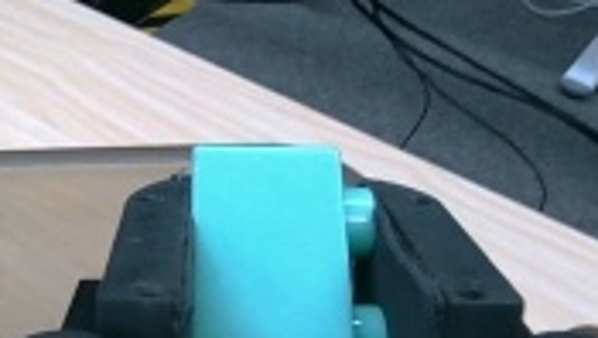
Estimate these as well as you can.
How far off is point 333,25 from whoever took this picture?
around 1.790 metres
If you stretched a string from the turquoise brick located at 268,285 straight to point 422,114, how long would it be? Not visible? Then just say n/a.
around 1.518 metres
